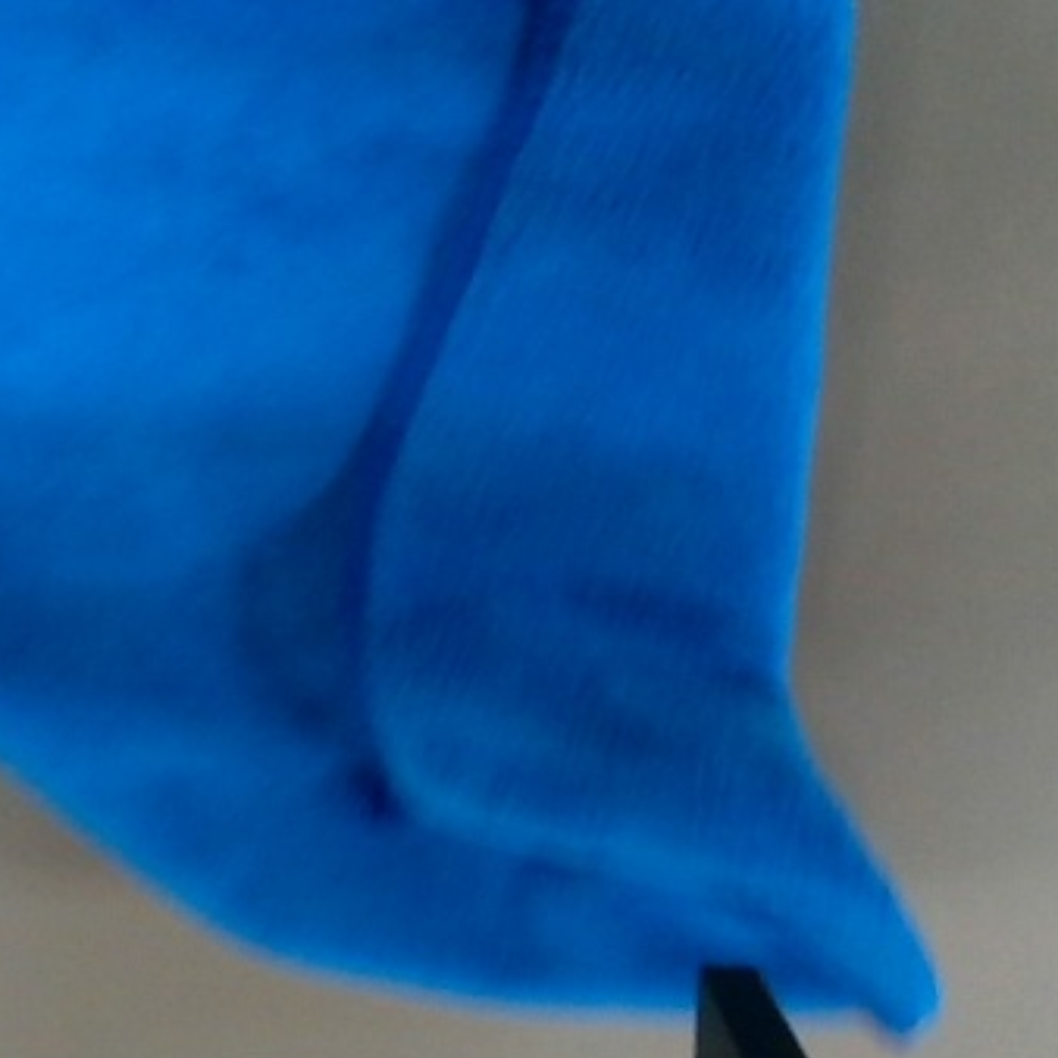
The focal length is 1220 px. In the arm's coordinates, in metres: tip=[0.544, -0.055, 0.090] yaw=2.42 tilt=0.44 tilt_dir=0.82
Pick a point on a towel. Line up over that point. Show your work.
Towel: at (205, 261)
Where the gripper would land: (374, 660)
Error right in the image ≈ -0.027 m
Error up in the image ≈ 0.073 m
Image right, in the arm's axes = (cos(yaw), sin(yaw)) = (cos(2.42), sin(2.42)) = (-0.751, 0.661)
Image up, in the arm's axes = (-sin(yaw), cos(yaw)) = (-0.661, -0.751)
Move = error right * image right + error up * image up = -0.027 * (-0.751, 0.661) + 0.073 * (-0.661, -0.751) = (-0.028, -0.073) m
Goal = tip + move = (0.544, -0.055) + (-0.028, -0.073) = (0.516, -0.128) m
Length of the move = sqrt((-0.028)^2 + (-0.073)^2) = 0.078 m
Already lined up (within 0.02 m)? 0.078 >= 0.02, so no
